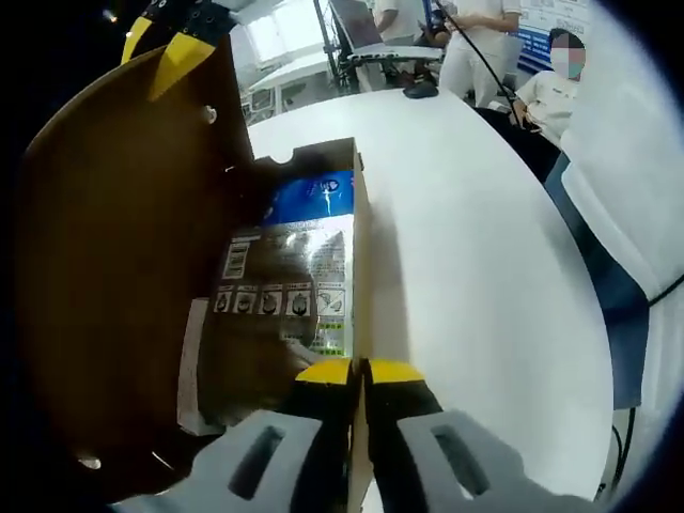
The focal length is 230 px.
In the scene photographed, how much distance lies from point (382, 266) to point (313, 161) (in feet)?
0.410

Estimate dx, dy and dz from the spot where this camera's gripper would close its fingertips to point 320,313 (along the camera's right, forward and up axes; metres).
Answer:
(-0.020, 0.011, 0.015)

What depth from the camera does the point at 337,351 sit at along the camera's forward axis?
0.124 metres

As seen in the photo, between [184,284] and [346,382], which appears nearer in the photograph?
[346,382]

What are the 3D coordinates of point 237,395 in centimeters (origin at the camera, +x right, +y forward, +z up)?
(-7.6, 10.8, -8.9)

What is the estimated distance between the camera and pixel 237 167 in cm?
20.7

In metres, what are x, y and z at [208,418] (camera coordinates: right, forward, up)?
(-0.103, 0.099, -0.113)

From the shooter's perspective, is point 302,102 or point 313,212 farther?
point 302,102

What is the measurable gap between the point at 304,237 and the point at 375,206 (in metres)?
0.119

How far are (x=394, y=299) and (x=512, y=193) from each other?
8.36 inches

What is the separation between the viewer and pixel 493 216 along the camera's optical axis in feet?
0.721

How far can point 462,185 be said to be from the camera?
25.3 centimetres

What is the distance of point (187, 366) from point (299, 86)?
2.399 meters

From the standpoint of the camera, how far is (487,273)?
7.40 inches

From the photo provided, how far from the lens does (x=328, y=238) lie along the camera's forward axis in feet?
0.533

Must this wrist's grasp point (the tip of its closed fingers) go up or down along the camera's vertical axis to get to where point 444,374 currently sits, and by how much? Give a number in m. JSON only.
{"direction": "down", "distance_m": 0.043}

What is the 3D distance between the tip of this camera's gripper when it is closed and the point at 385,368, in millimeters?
37

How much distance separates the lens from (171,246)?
0.138 m

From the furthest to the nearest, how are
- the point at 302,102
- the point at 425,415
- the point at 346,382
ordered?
the point at 302,102, the point at 346,382, the point at 425,415

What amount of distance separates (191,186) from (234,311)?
12.5 cm

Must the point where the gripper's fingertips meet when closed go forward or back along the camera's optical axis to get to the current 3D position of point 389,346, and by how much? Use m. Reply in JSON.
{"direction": "forward", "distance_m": 0.049}

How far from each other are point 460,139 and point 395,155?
0.126m

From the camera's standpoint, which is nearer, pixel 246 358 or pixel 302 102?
pixel 246 358

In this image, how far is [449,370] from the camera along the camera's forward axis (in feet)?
0.498

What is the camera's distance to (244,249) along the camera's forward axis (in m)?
0.170

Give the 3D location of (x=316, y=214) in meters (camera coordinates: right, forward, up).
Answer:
(-0.032, 0.182, 0.035)

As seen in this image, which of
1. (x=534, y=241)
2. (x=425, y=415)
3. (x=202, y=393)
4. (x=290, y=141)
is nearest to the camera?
(x=425, y=415)
